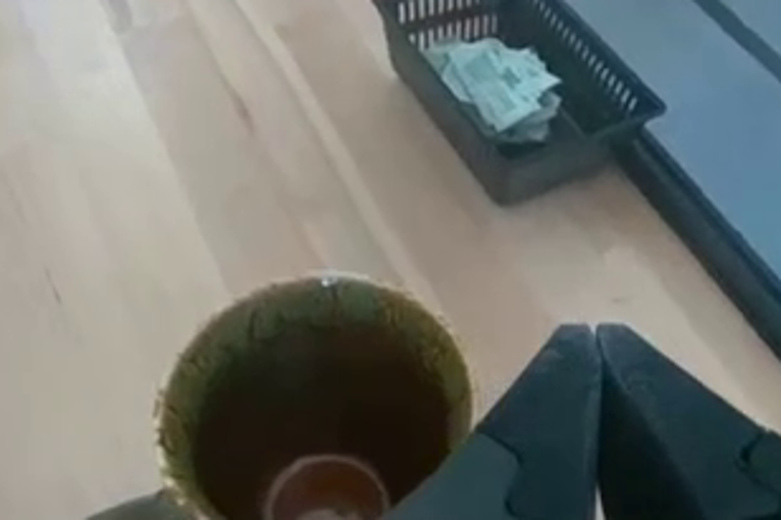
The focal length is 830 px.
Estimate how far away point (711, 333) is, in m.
0.44
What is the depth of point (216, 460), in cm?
28.9
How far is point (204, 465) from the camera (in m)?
0.28
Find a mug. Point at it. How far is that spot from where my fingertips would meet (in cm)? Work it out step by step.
Where the fingertips would meet: pixel (575, 373), depth ≈ 10.9 cm
Mug: pixel (310, 407), depth ≈ 32.4 cm
Forward = object depth - fingertip depth = 32.4 - 10.9 = 21.5 cm
Right of the fingertips ≈ -8.3 cm
Down from the fingertips ≈ 5.0 cm
Straight-line distance = √(forward² + right² + down²) = √(21.5² + (-8.3)² + 5.0²) = 23.6 cm
